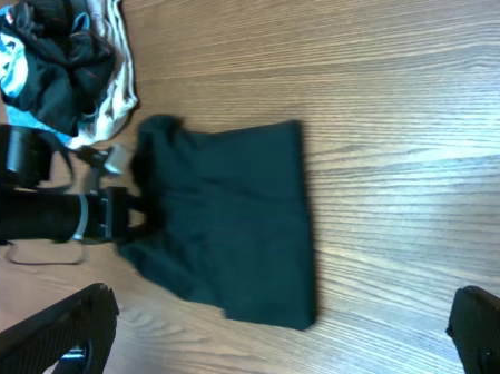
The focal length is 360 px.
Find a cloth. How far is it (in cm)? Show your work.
Position in the image: (225, 251)
Endpoints: (216, 305), (223, 132)
Span in the image = sqrt((223 - 216)^2 + (305 - 132)^2) = 173 px
Physical span ≈ 24.1 cm
Depth = focal length * physical span / span in the image = 360 * 24.1 / 173 = 50.2 cm
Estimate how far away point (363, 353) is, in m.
0.403
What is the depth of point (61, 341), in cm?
7.3
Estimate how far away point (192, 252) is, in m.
0.524
